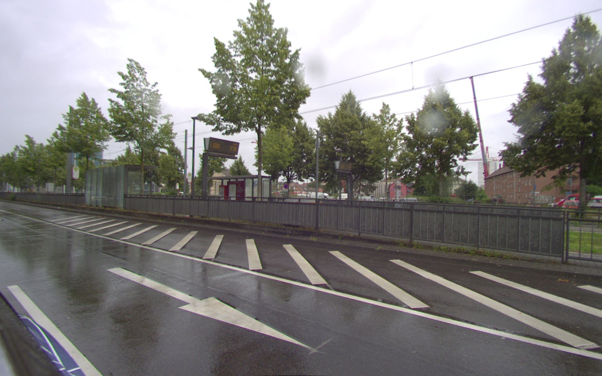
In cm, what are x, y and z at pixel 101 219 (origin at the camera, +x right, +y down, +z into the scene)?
(-1141, 183, 1834)

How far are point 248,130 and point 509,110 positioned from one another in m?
24.4

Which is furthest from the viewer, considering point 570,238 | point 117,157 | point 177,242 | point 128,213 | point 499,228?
point 117,157

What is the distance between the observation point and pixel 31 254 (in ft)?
25.0

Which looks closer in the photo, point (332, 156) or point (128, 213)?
point (128, 213)

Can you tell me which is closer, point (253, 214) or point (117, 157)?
point (253, 214)

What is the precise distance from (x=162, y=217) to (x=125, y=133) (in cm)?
602

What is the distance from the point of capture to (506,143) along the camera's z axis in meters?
26.8

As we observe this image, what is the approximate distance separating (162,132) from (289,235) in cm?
1208

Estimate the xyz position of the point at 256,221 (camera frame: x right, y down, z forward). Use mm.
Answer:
(-1435, 1197, 11112)

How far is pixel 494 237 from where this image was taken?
6.46m

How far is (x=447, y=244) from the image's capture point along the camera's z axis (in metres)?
7.26

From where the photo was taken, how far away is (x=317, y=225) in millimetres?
9381

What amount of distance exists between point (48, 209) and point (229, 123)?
25189 mm

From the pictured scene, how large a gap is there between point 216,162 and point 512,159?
26.8 metres

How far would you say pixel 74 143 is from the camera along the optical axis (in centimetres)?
2291

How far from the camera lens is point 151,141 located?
18.0 meters

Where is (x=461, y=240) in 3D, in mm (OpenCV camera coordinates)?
(3612, 1150, 6856)

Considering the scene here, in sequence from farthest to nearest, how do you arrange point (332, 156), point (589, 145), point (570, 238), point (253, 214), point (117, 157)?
point (117, 157), point (332, 156), point (589, 145), point (253, 214), point (570, 238)

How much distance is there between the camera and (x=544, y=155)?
24.1 m

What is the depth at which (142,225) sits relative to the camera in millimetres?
14649

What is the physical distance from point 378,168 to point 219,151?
70.6 ft
